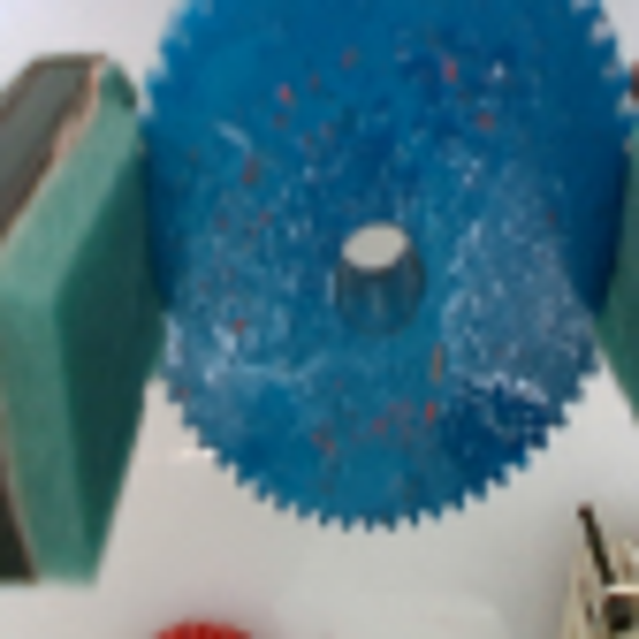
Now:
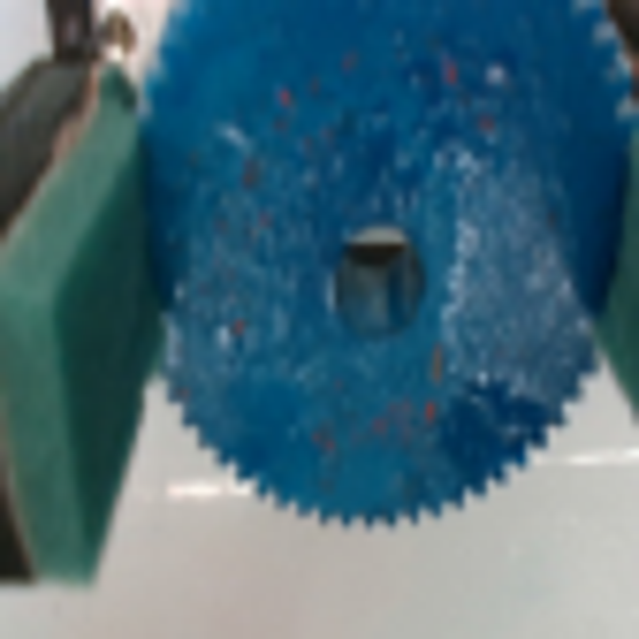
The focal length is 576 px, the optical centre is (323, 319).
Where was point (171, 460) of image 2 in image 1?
[165, 491]
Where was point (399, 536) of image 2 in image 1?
[409, 571]
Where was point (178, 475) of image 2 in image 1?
[173, 507]
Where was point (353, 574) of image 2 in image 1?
[361, 611]
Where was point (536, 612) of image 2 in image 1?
out of view
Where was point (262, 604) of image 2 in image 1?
out of view
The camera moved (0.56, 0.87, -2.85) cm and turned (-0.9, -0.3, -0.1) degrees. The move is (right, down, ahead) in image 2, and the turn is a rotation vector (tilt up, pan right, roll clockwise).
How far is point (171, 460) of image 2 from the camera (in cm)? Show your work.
Match in image 1: (165, 491)
Lens distortion: too large to triangulate
Depth: about 41.4 cm
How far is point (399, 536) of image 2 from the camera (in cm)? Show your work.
Match in image 1: (409, 571)
Lens distortion: too large to triangulate
Depth: about 40.5 cm
